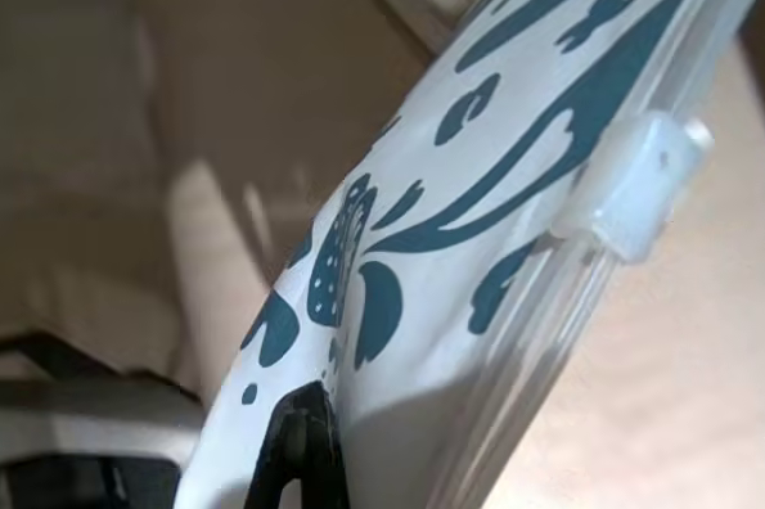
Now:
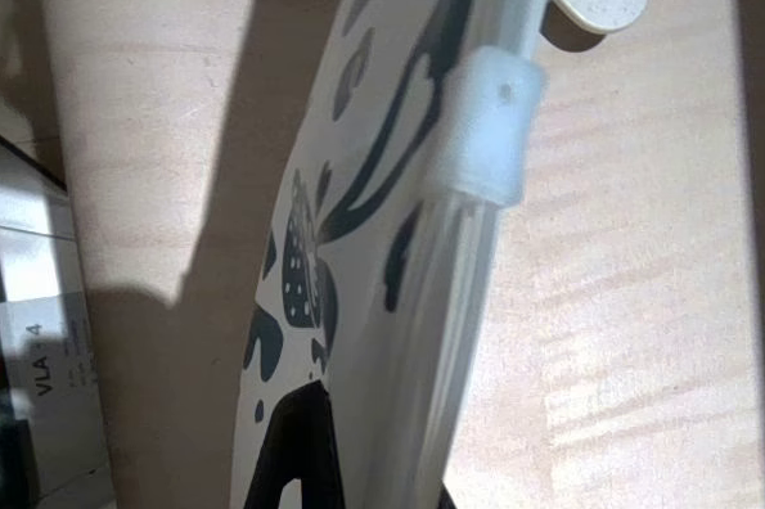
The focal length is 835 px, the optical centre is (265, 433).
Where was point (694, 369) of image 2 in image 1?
out of view
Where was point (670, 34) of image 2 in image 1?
[728, 212]
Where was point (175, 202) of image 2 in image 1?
hidden
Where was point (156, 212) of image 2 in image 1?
hidden
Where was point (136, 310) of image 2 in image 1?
hidden
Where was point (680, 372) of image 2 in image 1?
out of view
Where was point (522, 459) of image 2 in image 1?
out of view
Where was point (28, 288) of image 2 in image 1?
out of view
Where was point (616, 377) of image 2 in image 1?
out of view
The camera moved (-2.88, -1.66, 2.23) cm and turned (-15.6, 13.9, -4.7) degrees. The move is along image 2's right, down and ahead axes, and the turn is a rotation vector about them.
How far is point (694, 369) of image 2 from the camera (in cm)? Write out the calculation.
Match in image 1: out of view, so can't triangulate
Depth: about 26.0 cm
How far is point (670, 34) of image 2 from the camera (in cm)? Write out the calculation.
Match in image 1: (728, 212)
Lens distortion: small
With the camera's turn undone = (728, 212) rotated by (15.6, -13.9, 4.7) degrees = (548, 14)
Parallax in x = 548 - 670 = -122 px
Pixels from centre = 548 - 265 = 283 px
Depth = (focal length * move right - pixels from centre * move ahead) / parallax = (835 * (-2.88) - 283 * 2.23) / (-122) = (-2404.8 - 631.09) / (-122) = -3035.89 / (-122) = 24.9 cm
